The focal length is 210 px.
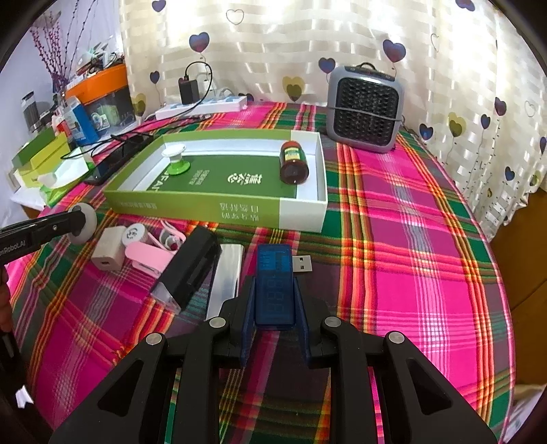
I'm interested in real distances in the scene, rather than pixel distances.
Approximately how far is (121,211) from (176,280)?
14.7 centimetres

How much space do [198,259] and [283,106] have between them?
48.0 cm

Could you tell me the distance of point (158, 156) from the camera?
0.277 metres

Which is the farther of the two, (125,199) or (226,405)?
(125,199)

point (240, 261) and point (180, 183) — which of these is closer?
point (240, 261)

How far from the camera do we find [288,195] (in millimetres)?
215

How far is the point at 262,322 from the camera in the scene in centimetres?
10.2

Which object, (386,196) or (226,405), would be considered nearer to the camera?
(226,405)

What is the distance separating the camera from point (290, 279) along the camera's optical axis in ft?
0.380

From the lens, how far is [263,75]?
17.70 inches

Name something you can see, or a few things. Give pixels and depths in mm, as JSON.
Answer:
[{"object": "white charger cube", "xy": [108, 251], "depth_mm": 145}, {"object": "pink clip", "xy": [150, 260], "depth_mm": 140}, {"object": "translucent blue USB tester", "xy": [275, 283], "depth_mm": 115}, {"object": "grey grilled desk heater", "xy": [364, 109], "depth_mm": 249}, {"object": "black rectangular case", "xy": [190, 273], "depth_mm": 133}, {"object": "silvery flat bar", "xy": [226, 280], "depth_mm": 143}]

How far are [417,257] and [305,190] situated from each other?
0.443 feet

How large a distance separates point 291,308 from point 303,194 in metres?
0.137

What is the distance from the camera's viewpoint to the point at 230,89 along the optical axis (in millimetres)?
492

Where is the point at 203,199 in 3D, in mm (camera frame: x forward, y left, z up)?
(169, 58, 25)

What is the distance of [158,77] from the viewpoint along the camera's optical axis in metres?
0.463

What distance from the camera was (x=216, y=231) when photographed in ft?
0.607

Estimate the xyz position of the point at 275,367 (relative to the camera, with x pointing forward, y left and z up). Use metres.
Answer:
(0.109, -0.002, -0.086)
